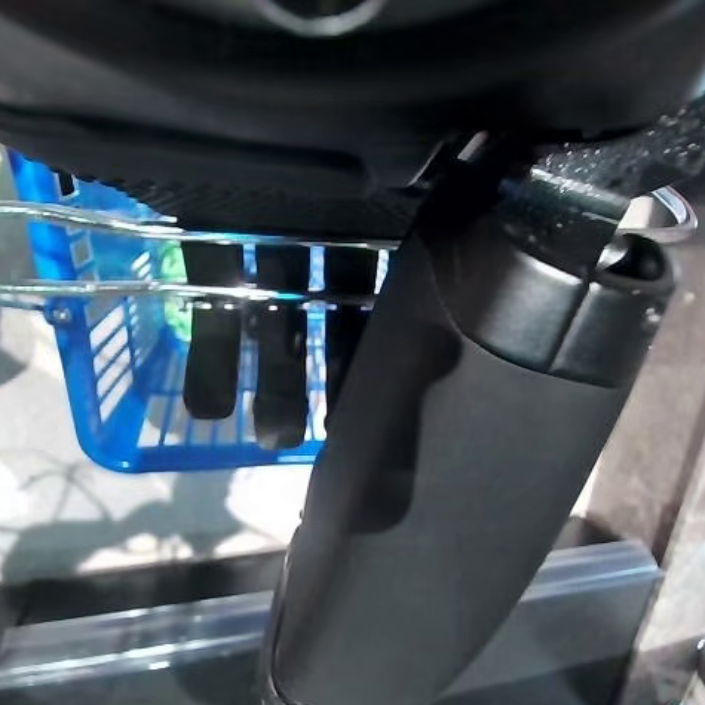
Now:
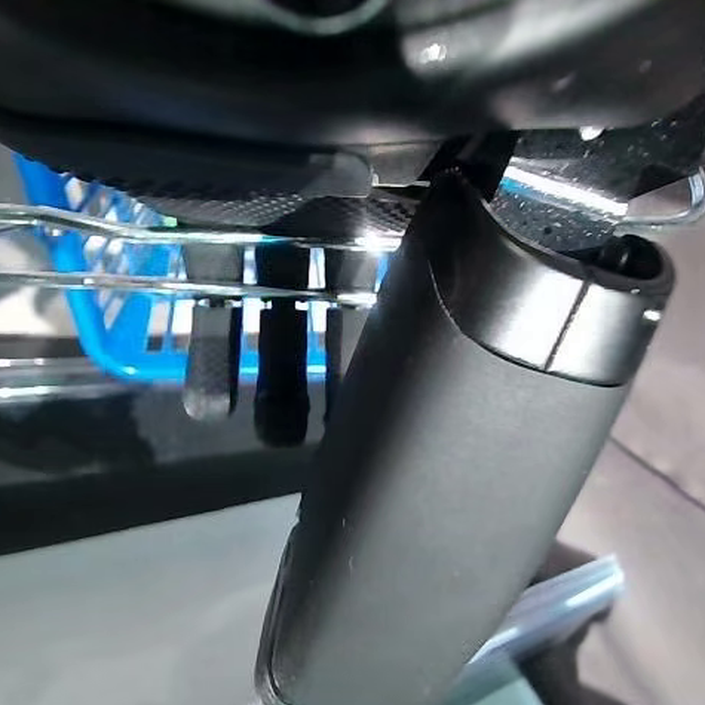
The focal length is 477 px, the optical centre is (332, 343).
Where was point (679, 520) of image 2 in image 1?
out of view
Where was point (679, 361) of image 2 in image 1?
out of view
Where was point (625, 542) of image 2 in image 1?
out of view
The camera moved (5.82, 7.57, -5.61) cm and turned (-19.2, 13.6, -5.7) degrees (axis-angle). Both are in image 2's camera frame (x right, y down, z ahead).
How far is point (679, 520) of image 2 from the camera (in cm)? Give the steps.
Same point in image 1: out of view, so can't triangulate
Depth ~ 79.3 cm
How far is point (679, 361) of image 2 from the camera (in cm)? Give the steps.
Same point in image 1: out of view, so can't triangulate
Depth ~ 73.3 cm
